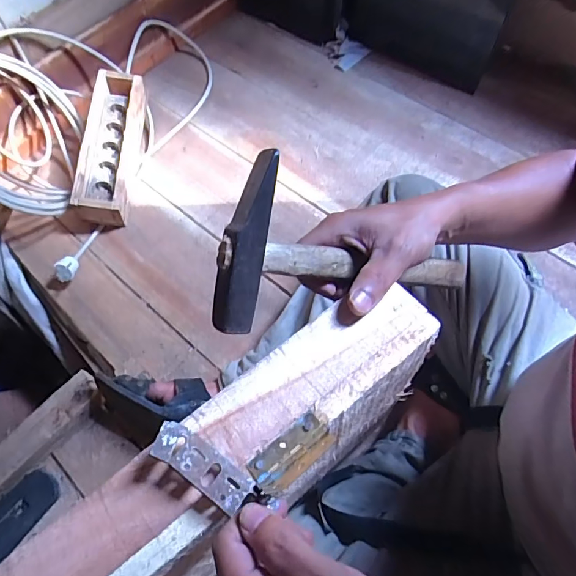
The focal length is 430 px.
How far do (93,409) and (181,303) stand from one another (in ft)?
0.722

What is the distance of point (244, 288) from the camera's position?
271 millimetres

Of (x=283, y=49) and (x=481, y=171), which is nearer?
(x=481, y=171)

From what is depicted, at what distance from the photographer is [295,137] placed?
2.902 feet

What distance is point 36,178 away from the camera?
2.958 feet

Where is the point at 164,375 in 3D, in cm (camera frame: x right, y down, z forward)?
(-20.3, 14.4, 69.6)

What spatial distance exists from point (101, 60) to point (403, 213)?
2.915 feet

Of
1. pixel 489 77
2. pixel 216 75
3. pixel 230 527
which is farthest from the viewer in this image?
pixel 216 75

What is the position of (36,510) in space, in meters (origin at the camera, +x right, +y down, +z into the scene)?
(-0.366, 0.325, 0.620)

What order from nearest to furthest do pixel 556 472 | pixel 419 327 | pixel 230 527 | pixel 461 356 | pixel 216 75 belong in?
pixel 230 527 < pixel 419 327 < pixel 556 472 < pixel 461 356 < pixel 216 75

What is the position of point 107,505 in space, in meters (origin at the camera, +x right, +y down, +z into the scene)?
(-0.106, 0.128, 0.250)

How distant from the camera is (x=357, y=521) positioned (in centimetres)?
44.9

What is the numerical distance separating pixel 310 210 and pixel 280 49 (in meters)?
0.437

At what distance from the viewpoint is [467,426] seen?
511 mm

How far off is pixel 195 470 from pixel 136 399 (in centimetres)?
38.0

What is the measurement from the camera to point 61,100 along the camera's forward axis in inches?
35.44

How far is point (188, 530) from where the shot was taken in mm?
240

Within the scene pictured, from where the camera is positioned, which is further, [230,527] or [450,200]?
[450,200]

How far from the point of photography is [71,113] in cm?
92.9

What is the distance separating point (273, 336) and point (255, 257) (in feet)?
1.189

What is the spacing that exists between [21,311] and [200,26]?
2.532 feet

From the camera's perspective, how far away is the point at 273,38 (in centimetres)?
101.2

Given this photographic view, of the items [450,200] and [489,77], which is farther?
[489,77]
